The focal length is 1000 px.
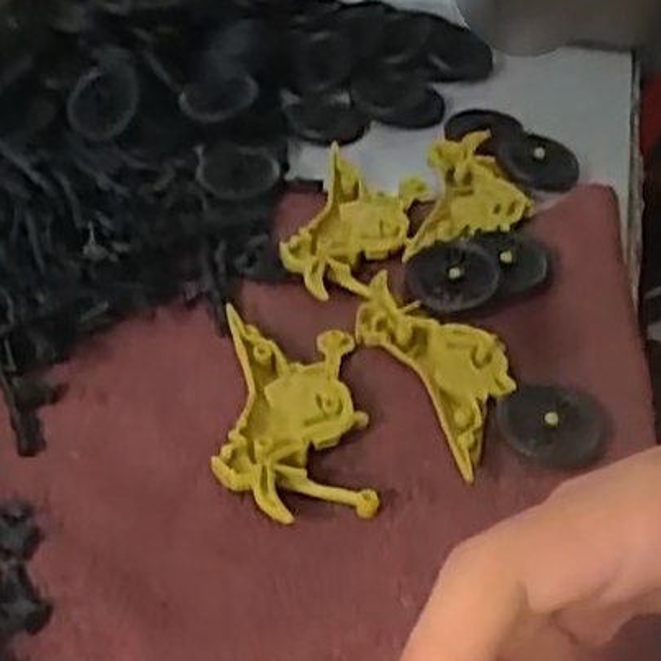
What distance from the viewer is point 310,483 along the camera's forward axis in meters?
0.328

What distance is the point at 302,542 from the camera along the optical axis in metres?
0.317

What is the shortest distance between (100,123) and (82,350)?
0.146 metres

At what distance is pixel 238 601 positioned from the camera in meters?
0.299

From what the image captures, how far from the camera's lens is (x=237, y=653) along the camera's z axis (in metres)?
0.284

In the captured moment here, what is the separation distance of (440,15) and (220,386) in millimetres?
305

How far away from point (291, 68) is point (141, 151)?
107mm

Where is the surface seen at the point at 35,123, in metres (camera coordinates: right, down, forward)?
(-0.131, -0.090, 0.489)

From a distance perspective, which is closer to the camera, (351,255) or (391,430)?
(391,430)

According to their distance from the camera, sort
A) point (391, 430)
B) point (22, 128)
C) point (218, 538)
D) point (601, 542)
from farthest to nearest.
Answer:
1. point (22, 128)
2. point (391, 430)
3. point (218, 538)
4. point (601, 542)

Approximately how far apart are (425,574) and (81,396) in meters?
0.146

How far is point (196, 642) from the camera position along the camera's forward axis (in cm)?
28.6

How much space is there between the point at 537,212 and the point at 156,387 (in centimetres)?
18.6

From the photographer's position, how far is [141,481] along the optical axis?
341 mm

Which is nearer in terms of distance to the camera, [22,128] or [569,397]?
[569,397]

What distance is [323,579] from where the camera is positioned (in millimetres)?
307

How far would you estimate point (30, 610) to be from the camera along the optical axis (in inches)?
11.67

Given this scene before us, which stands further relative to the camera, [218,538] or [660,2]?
[660,2]

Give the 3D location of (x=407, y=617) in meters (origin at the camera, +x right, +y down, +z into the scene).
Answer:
(0.023, 0.088, 0.298)

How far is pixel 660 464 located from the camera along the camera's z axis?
204mm

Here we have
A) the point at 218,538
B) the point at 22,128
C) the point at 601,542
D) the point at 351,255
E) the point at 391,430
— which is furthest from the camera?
the point at 22,128

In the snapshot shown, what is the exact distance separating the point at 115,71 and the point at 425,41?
0.160 m

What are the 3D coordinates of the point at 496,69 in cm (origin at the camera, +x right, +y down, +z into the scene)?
(9.0, -13.7, 56.2)
